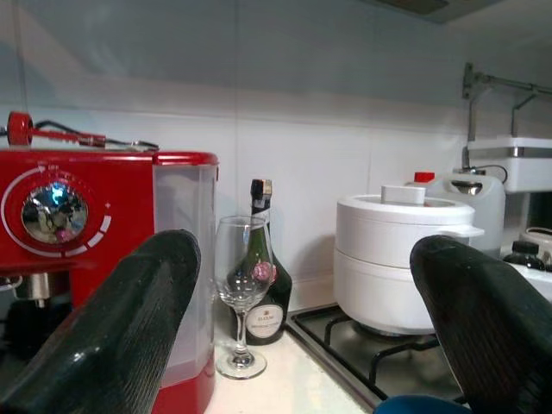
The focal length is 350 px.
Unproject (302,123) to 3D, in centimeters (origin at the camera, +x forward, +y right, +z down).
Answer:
(62.8, 4.2, -15.2)

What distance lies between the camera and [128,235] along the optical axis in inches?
12.03

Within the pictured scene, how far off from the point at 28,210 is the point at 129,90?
0.286 metres

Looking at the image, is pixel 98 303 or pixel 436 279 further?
pixel 436 279

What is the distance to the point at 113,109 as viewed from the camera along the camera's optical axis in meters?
0.491

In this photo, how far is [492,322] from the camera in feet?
0.215

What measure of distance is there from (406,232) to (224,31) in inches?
16.05

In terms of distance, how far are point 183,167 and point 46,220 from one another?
11.8cm

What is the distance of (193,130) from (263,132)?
0.118m

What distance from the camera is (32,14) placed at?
436mm

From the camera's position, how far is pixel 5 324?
0.371m

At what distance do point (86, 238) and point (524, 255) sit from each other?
674mm

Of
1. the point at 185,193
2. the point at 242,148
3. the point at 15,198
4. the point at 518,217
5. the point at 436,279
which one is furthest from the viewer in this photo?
the point at 518,217

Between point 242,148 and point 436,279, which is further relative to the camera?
point 242,148

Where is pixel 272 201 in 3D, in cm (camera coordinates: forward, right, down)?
(61.7, -1.1, -1.2)

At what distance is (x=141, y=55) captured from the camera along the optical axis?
1.632 feet

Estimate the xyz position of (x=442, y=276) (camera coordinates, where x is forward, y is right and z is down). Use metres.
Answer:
(0.084, 0.039, 0.016)

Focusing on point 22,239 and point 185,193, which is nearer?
point 22,239

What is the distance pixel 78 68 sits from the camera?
1.528 feet

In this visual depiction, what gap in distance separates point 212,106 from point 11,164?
332 mm

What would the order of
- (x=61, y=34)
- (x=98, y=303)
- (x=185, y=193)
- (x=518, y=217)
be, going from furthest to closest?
1. (x=518, y=217)
2. (x=61, y=34)
3. (x=185, y=193)
4. (x=98, y=303)

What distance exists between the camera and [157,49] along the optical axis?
0.505m

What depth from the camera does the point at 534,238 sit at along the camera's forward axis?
2.423ft
